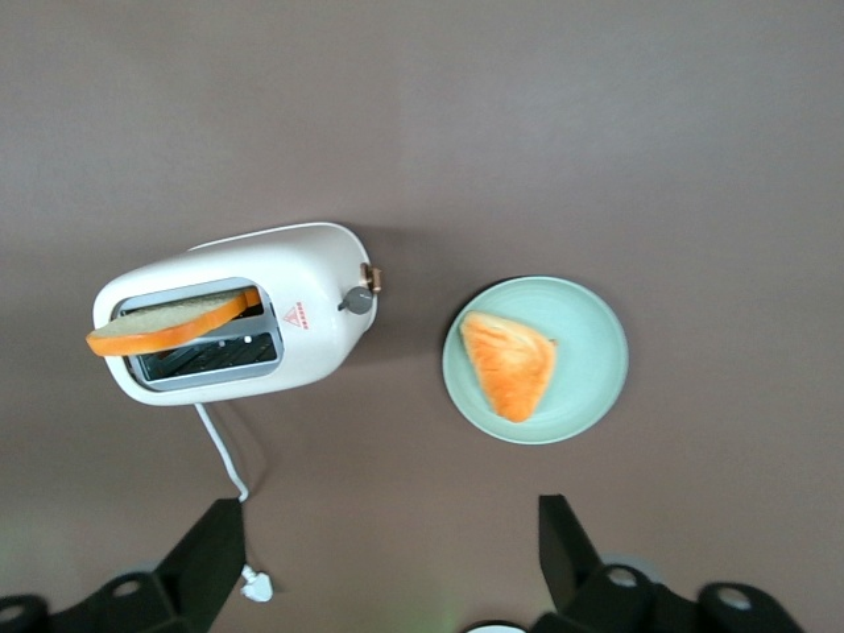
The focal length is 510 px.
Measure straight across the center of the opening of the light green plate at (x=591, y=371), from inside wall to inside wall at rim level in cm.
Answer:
19 cm
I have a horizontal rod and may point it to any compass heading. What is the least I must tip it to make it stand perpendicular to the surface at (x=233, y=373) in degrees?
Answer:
57 degrees
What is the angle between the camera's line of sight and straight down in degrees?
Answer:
17 degrees
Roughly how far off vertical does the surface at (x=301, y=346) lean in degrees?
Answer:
87 degrees
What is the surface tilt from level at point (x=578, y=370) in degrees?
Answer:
5 degrees
